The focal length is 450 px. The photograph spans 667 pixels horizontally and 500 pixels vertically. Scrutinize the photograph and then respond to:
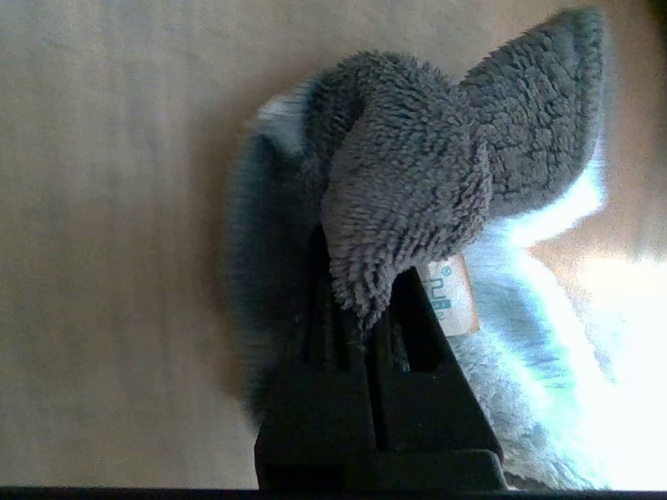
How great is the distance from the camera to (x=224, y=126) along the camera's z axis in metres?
0.121

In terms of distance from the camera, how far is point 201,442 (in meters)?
0.130

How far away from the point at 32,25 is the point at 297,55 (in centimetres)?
6.6

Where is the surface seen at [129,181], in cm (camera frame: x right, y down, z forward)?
(-5.0, -1.7, 10.8)

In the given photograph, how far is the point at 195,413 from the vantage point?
127 mm

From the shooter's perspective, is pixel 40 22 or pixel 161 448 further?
pixel 161 448

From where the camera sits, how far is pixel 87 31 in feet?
0.312

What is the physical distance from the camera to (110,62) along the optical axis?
99 mm

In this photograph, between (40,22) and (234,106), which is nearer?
(40,22)

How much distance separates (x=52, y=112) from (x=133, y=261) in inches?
1.51

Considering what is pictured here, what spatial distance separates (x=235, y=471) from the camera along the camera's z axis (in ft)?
0.454

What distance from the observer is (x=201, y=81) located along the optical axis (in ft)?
0.374

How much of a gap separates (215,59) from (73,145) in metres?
0.041

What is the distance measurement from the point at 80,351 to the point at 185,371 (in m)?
0.028

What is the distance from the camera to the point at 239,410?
0.449 ft

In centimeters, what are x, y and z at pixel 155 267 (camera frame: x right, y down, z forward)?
(-4.7, 0.4, 11.6)
